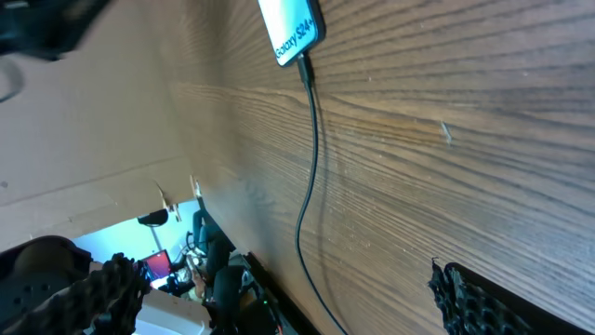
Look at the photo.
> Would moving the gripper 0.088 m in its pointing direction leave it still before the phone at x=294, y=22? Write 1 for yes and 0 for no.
1
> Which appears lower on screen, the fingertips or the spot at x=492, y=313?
the spot at x=492, y=313
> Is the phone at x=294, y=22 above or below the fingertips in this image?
above
